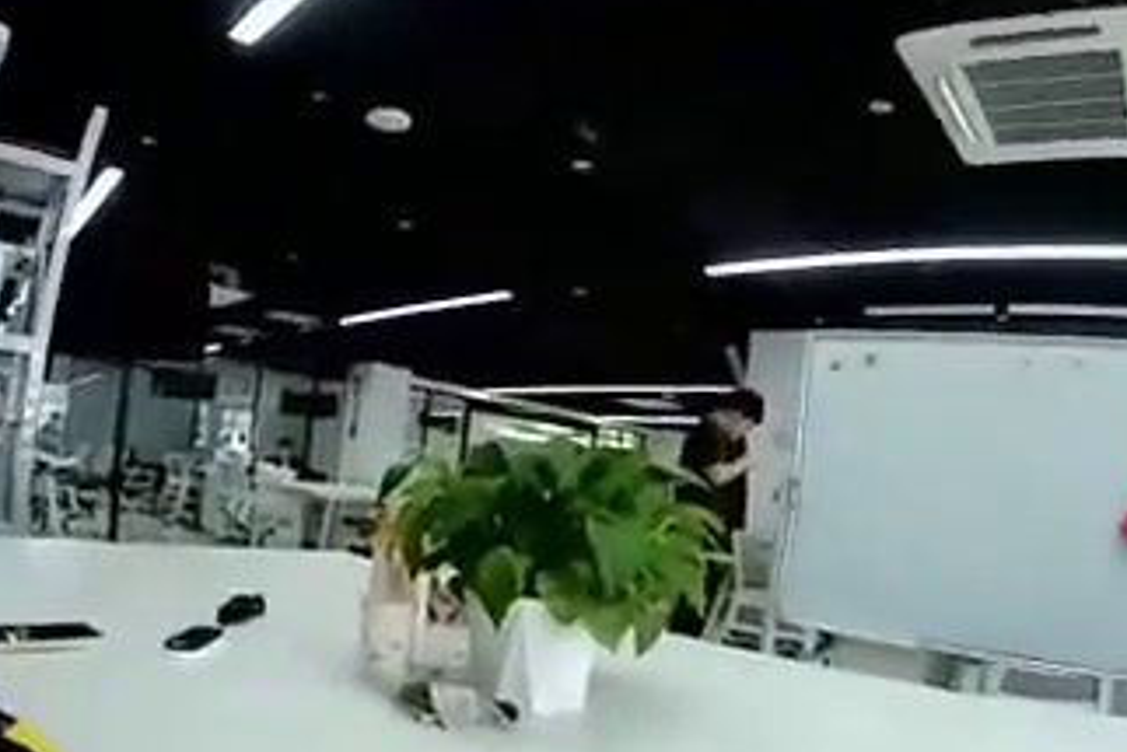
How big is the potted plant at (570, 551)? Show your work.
Real size: about 24.7 cm
Endpoints: (499, 440), (625, 638)
Size in the image = sqrt((625 - 499)^2 + (638 - 440)^2) = 235 px
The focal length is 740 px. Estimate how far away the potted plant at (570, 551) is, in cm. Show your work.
Depth = focal length * real size / size in the image = 740 * 24.7 / 235 = 77.8 cm
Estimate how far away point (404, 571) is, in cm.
85.3
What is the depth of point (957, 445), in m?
1.237
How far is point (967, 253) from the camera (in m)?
3.566
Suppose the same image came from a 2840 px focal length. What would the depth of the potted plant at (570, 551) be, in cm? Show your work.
Depth = focal length * real size / size in the image = 2840 * 24.7 / 235 = 298.5 cm
